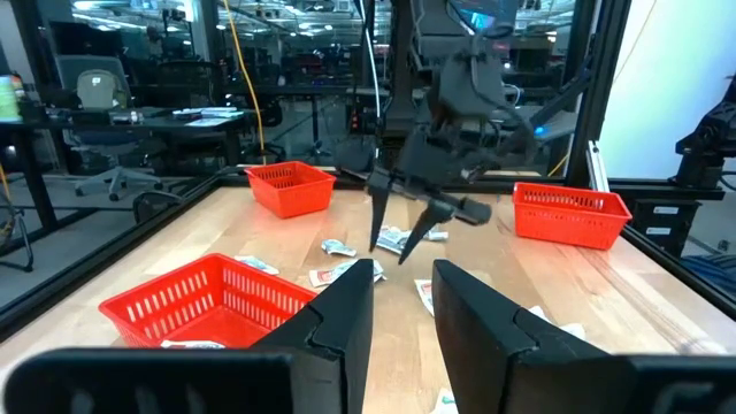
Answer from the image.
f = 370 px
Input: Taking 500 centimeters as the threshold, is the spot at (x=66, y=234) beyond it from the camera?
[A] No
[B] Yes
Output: A
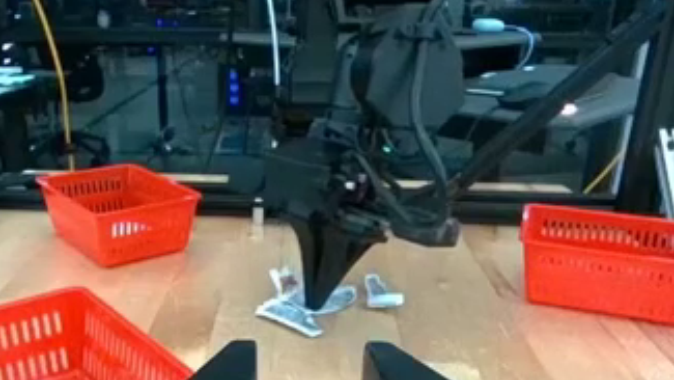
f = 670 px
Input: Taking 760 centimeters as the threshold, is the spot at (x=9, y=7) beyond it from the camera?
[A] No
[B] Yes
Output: A
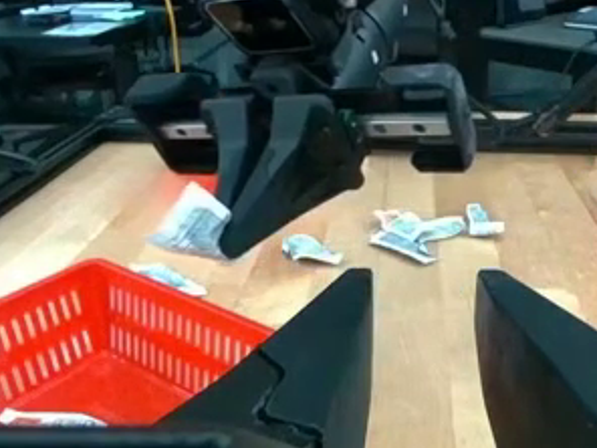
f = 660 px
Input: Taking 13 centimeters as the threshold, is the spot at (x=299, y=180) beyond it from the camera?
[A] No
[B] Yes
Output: B
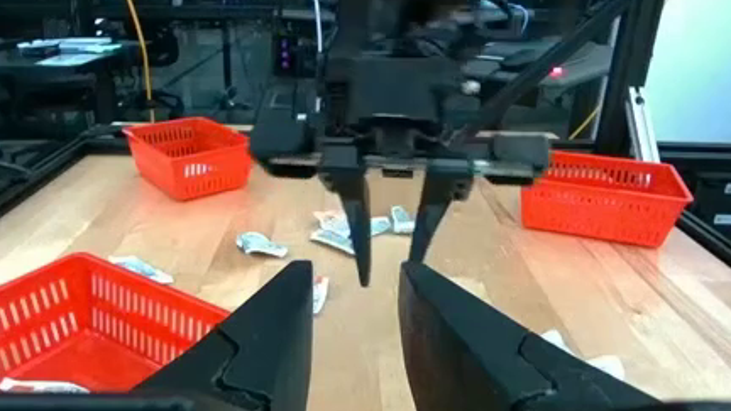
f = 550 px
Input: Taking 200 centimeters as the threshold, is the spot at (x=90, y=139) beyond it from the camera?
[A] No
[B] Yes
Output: A
